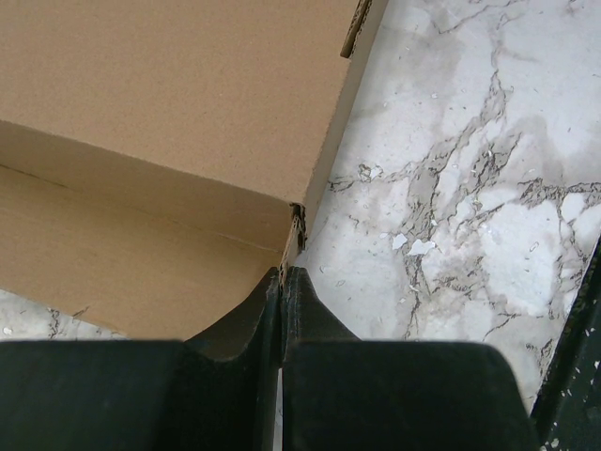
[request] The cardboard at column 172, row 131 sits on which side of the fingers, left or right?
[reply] left
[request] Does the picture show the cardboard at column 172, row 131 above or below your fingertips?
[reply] above
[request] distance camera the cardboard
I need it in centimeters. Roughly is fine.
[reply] 13
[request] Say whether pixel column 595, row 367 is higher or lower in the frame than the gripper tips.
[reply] lower
